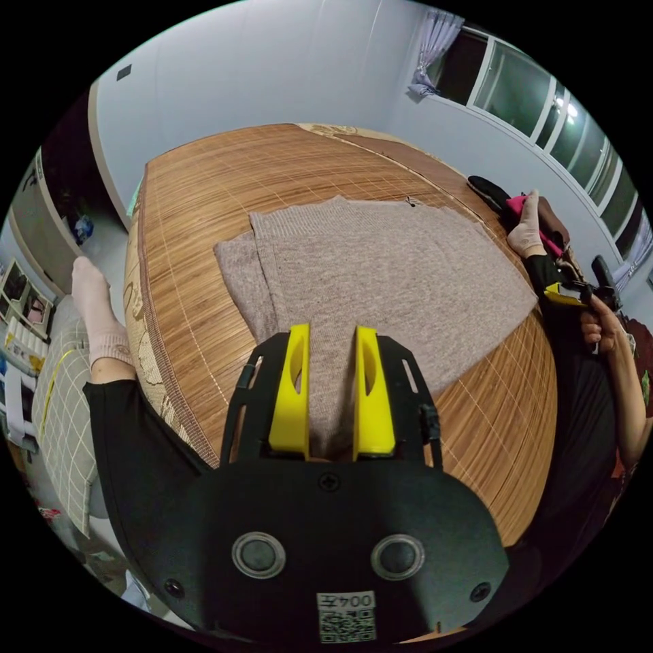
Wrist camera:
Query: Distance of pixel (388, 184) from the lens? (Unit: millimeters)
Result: 458
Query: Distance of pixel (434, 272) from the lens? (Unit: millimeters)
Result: 284
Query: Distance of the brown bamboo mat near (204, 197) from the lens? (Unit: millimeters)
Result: 317
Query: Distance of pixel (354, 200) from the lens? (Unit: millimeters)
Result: 365
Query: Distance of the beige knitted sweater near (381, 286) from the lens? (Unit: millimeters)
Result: 248
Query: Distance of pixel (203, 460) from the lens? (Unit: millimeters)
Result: 144
